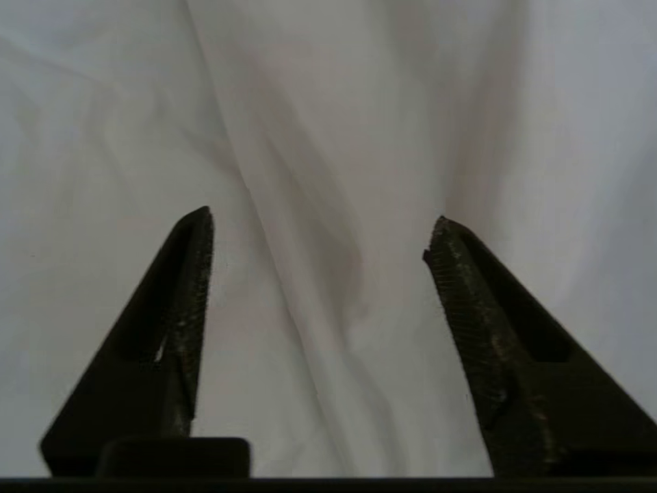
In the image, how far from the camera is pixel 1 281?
126mm

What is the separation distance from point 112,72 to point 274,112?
5.7cm

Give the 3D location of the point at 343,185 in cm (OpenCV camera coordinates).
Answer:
(0.5, -2.3, 17.0)

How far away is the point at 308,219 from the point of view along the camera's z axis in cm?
16.7

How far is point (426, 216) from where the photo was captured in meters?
0.181

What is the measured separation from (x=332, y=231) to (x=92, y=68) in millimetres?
101

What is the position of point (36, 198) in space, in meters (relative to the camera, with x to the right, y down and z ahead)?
(-0.092, -0.015, 0.132)

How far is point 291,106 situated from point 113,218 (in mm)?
75

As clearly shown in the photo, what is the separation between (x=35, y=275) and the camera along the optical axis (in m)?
0.130

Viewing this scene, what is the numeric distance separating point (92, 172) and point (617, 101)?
23.3cm

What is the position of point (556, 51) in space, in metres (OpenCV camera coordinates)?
(0.100, -0.086, 0.201)

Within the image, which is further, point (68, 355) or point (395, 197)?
point (395, 197)

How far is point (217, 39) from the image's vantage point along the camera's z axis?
6.13 inches

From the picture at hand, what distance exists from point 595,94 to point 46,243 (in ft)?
0.782

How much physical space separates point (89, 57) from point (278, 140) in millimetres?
69

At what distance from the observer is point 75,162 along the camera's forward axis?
0.138 metres

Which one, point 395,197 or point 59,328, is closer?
point 59,328

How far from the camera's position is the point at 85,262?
13.7cm

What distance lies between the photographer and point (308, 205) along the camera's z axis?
167 millimetres

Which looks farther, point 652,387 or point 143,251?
point 652,387

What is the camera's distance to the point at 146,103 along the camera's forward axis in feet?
0.490
